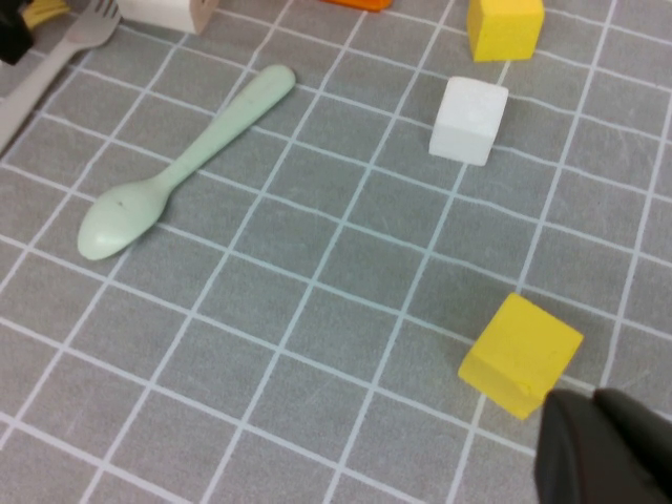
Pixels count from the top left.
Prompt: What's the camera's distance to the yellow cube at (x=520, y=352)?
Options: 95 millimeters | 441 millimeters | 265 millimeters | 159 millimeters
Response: 265 millimeters

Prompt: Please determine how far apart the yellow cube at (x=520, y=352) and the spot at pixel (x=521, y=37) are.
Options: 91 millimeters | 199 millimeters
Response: 199 millimeters

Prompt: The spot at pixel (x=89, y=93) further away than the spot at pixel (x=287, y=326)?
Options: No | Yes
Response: Yes

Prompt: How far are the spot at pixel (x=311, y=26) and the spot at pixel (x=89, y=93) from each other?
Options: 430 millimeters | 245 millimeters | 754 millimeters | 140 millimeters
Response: 140 millimeters

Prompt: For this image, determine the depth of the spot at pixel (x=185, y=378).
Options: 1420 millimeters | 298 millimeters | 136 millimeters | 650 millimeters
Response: 298 millimeters

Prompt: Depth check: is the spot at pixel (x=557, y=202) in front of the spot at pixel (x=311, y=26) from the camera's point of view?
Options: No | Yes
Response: Yes

